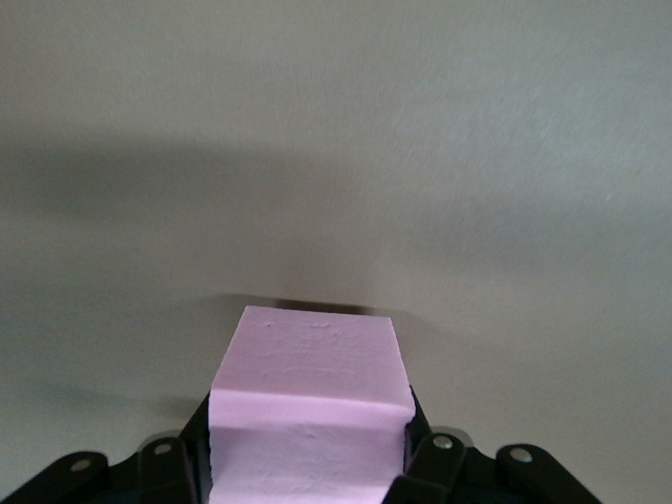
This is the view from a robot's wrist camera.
[request] Estimate depth: the surface at column 342, row 406. In metres, please. No need to be exact. Return JSON.
[reply] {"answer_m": 0.12}
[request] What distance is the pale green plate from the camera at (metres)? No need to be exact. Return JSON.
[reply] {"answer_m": null}
[request] Locate a pink block and estimate the distance from the camera (metres). Return JSON.
[reply] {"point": [311, 415], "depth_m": 0.12}
